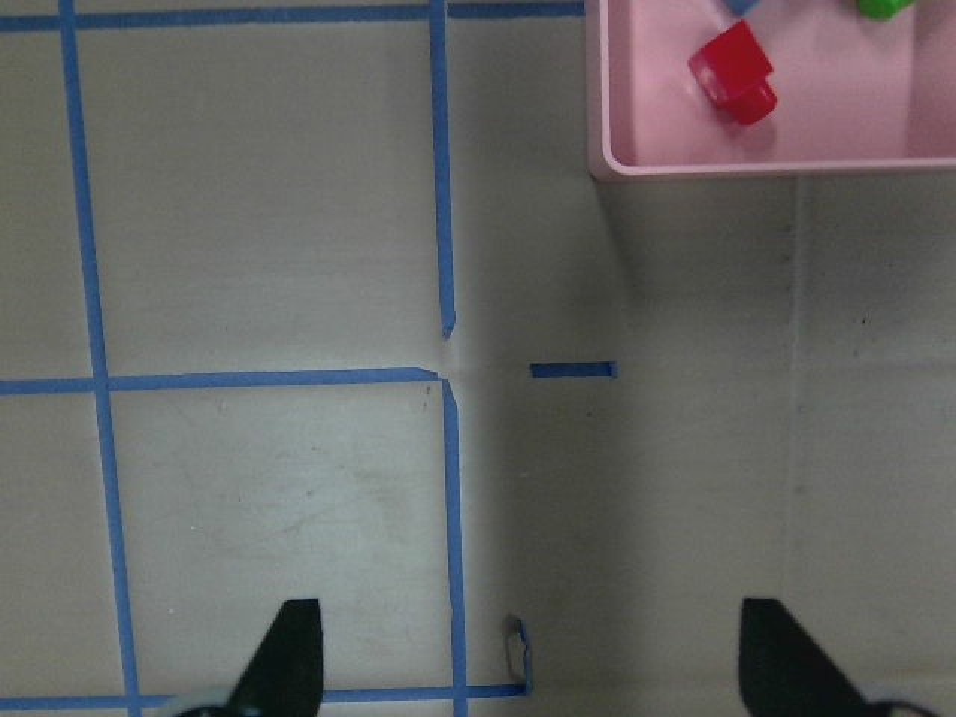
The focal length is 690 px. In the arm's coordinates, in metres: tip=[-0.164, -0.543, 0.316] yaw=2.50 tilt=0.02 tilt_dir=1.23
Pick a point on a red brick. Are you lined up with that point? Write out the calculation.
Red brick: pixel (731, 70)
Going straight down, the gripper lands at: (497, 385)
Error right in the image ≈ 0.143 m
Error up in the image ≈ 0.199 m
Image right, in the arm's axes = (cos(yaw), sin(yaw)) = (cos(2.50), sin(2.50)) = (-0.801, 0.598)
Image up, in the arm's axes = (-sin(yaw), cos(yaw)) = (-0.598, -0.801)
Move = error right · image right + error up · image up = 0.143 · (-0.801, 0.598) + 0.199 · (-0.598, -0.801) = (-0.234, -0.074) m
Goal = tip + move = (-0.164, -0.543) + (-0.234, -0.074) = (-0.398, -0.617) m
Distance to move = √((-0.234)² + (-0.074)²) = 0.245 m
Lined up (within 0.02 m)? 0.245 ≥ 0.02, so no
